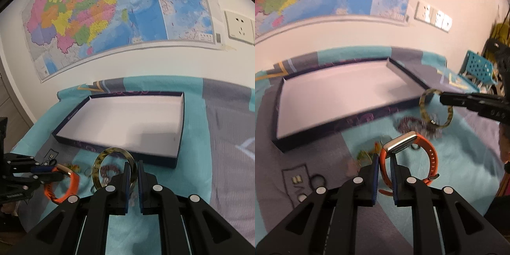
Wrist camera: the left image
[INFO] point (46, 210) vs point (144, 181) farther: Point (46, 210)
[INFO] depth difference (point (224, 96) farther than point (77, 172)): 57 mm
[INFO] estimated 3D distance, point (93, 173) to point (194, 97): 296 mm
[INFO] point (194, 97)/point (131, 50) closer to camera: Point (194, 97)
[INFO] point (93, 173) camera distance: 140 mm
[INFO] Euclidean distance point (144, 181) to point (46, 210): 209 mm
